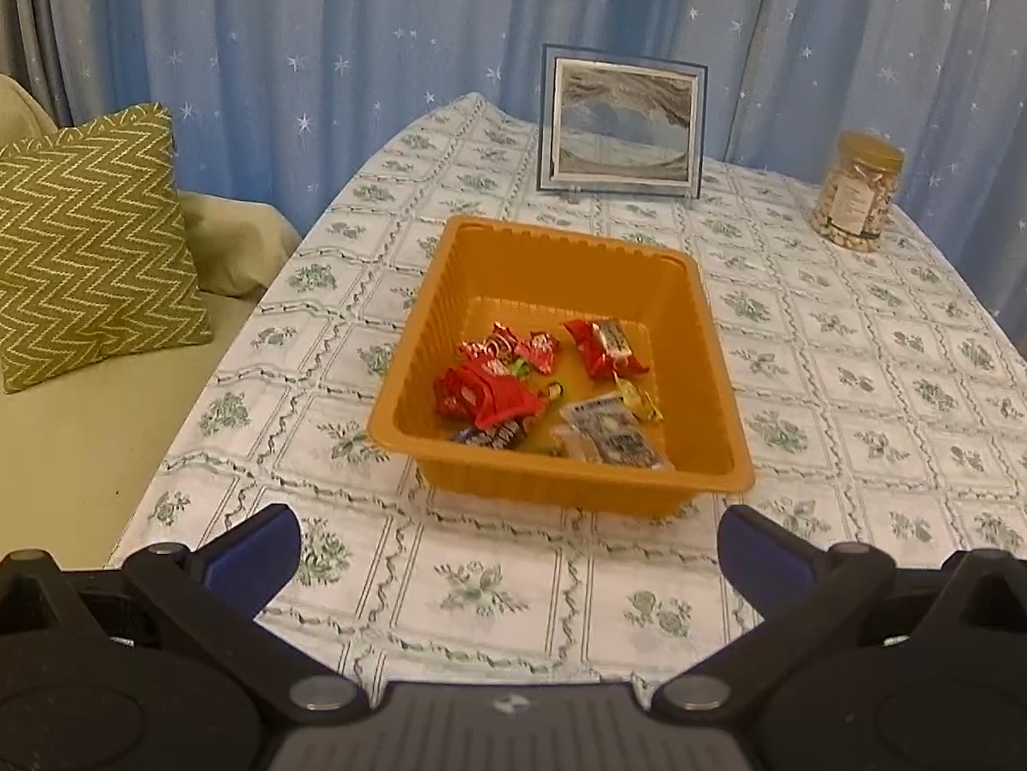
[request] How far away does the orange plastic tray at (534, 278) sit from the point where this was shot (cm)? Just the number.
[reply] 55
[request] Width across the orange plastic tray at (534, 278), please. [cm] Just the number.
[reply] 22
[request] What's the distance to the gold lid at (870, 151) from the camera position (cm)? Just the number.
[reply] 70
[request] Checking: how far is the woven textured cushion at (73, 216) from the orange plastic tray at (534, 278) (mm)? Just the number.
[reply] 744
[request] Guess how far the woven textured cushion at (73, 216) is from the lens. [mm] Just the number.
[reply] 791
